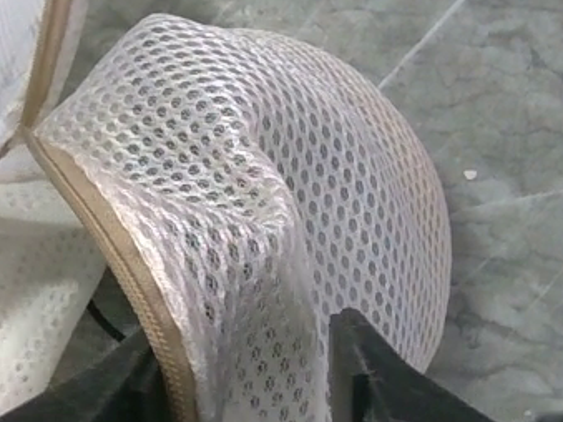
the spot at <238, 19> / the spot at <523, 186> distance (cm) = 13.5
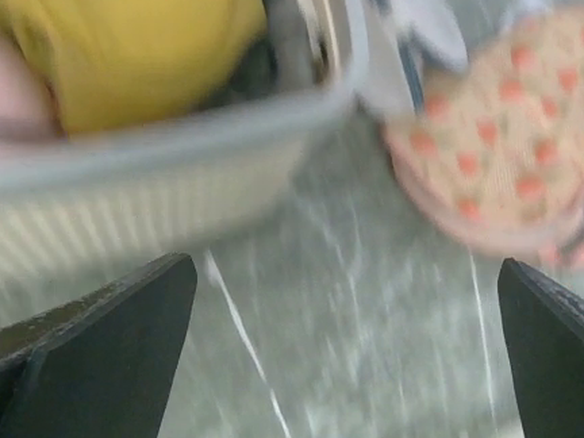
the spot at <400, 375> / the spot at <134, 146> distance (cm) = 27.9
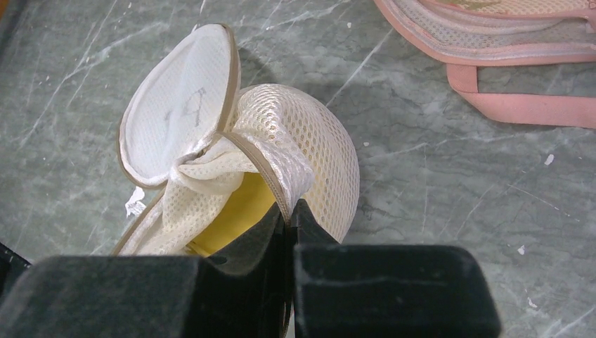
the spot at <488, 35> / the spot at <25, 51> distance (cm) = 53.1
